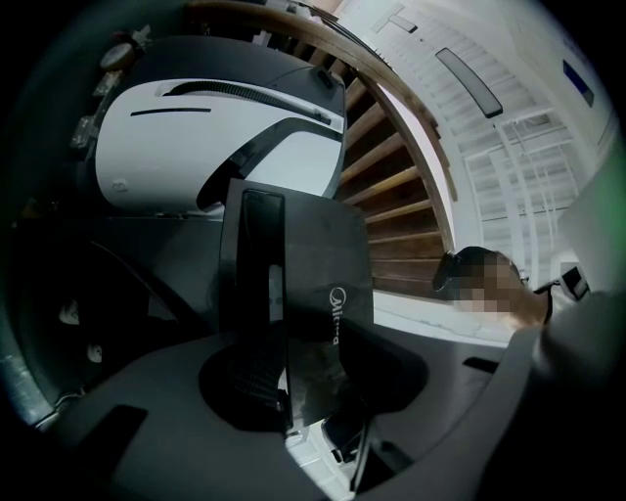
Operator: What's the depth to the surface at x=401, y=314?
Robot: About 160.2 centimetres.
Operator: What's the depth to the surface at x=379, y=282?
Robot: About 215.5 centimetres.
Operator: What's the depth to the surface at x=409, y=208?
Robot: About 121.2 centimetres.
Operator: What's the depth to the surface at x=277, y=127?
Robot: About 37.3 centimetres.
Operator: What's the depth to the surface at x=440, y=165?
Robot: About 104.6 centimetres.
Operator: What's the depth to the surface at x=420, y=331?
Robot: About 134.7 centimetres.
